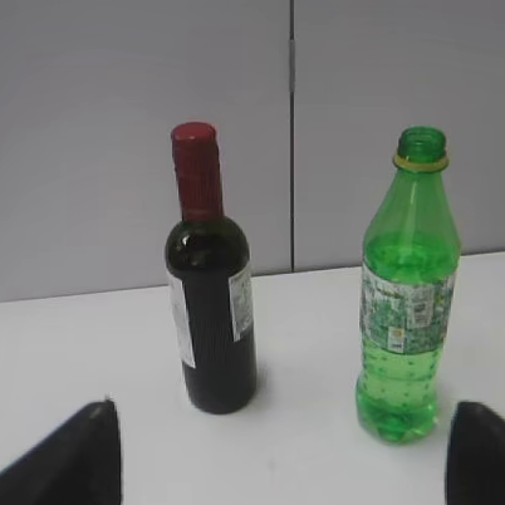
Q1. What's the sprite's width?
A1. Around 5.6 cm.

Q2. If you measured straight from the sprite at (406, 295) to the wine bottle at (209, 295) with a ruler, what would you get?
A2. Around 13.2 cm.

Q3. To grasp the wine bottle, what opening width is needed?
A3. Around 5.6 cm.

